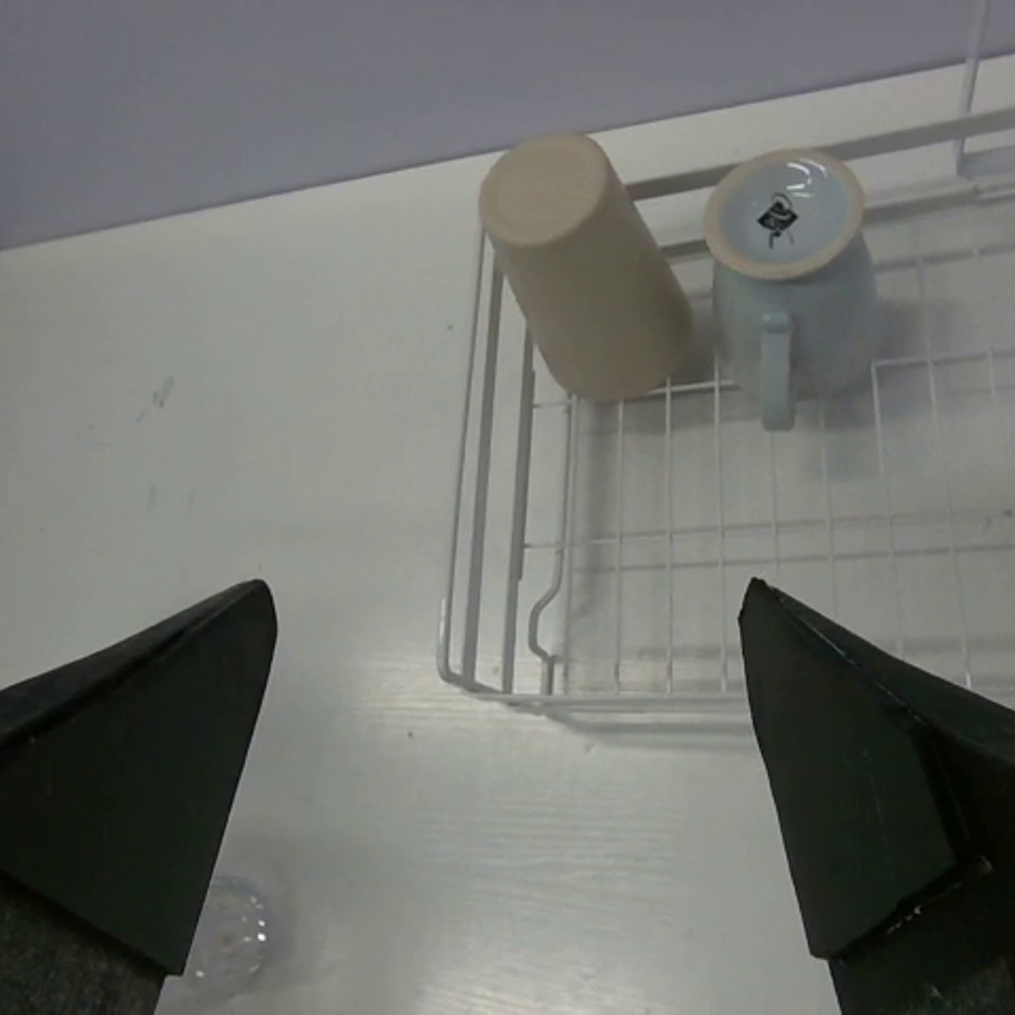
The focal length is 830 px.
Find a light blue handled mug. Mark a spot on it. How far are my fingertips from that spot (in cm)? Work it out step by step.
Where the fingertips would meet: pixel (503, 606), depth ≈ 14.9 cm
Light blue handled mug: pixel (796, 294), depth ≈ 35.7 cm
Ahead = object depth - fingertip depth = 35.7 - 14.9 = 20.8 cm
Right of the fingertips ≈ 11.9 cm
Down from the fingertips ≈ -10.8 cm
Straight-line distance = sqrt(ahead^2 + right^2 + down^2) = sqrt(20.8^2 + 11.9^2 + (-10.8)^2) = 26.3 cm
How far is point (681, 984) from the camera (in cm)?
39.5
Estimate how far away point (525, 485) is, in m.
0.504
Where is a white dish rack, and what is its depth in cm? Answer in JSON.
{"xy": [977, 508], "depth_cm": 42.0}
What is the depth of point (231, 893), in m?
0.490
